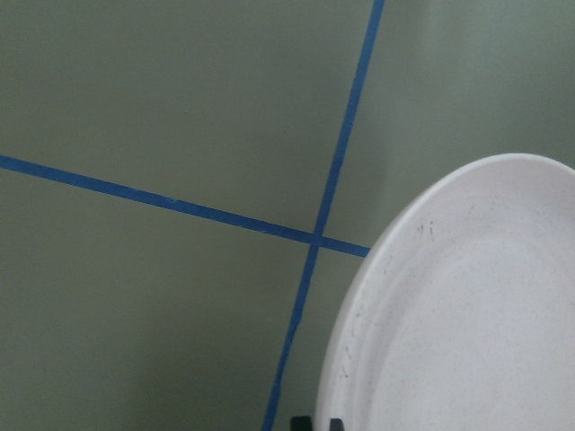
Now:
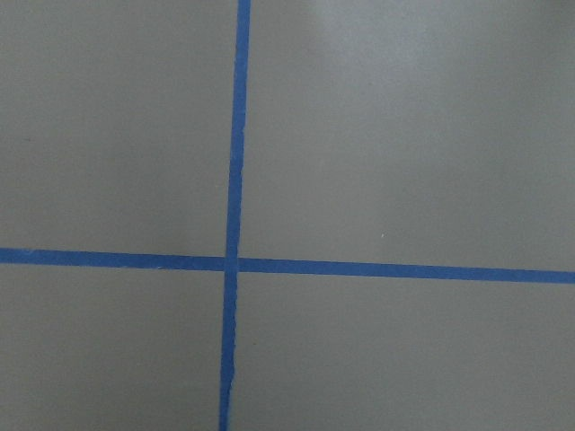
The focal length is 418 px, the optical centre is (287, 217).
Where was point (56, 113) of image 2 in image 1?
[209, 94]
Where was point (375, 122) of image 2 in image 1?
[451, 151]
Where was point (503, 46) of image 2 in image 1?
[571, 107]
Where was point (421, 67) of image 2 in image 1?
[500, 113]
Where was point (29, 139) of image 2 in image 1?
[186, 111]
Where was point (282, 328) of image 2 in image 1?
[342, 295]
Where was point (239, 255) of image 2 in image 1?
[323, 234]
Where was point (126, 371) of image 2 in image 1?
[226, 301]
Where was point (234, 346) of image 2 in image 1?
[306, 300]
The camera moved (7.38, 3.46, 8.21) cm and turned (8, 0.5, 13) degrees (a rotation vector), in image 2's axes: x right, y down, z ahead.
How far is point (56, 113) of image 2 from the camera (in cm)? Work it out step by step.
In image 1: (209, 94)
Lens distortion: small
With the camera's turn undone = (209, 94) rotated by (-8, -0.5, -13) degrees = (189, 175)
Shift in x = 189 − 56 = 133 px
Pixels from centre = 189 − 287 = -98 px
Depth = (focal length × move right − pixels from centre × move ahead) ÷ shift = (418 × 7.38 − (-98) × 8.21) ÷ 133 = (3084.84 − (-804.58)) ÷ 133 = 3889.42 ÷ 133 = 29.2 cm
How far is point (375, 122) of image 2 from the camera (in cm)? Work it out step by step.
In image 1: (451, 151)
Lens distortion: small
With the camera's turn undone = (451, 151) rotated by (-8, -0.5, -13) degrees = (432, 176)
Shift in x = 432 − 375 = 57 px
Pixels from centre = 432 − 287 = 145 px
Depth = (focal length × move right − pixels from centre × move ahead) ÷ shift = (418 × 7.38 − 145 × 8.21) ÷ 57 = (3084.84 − 1190.45) ÷ 57 = 1894.39 ÷ 57 = 33.2 cm
